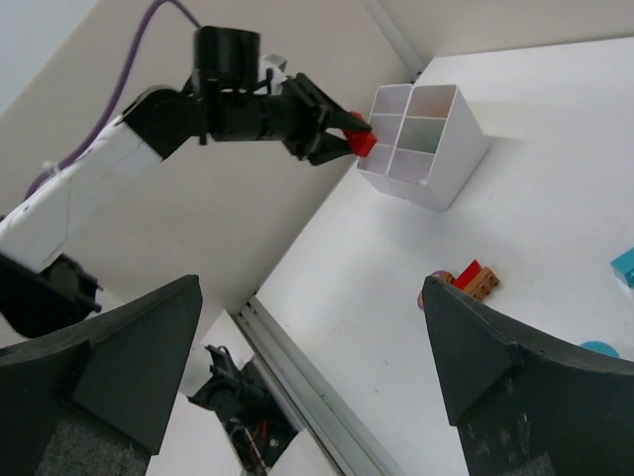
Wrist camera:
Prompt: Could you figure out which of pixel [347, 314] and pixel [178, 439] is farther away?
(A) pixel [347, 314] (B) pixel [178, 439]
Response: (B)

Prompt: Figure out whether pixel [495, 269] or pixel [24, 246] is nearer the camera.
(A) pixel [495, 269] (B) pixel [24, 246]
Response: (B)

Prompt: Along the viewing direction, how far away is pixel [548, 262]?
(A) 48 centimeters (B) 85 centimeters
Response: (A)

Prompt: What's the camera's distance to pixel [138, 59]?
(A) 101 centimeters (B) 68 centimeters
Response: (B)

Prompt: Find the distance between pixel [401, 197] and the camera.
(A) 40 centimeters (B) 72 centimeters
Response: (B)

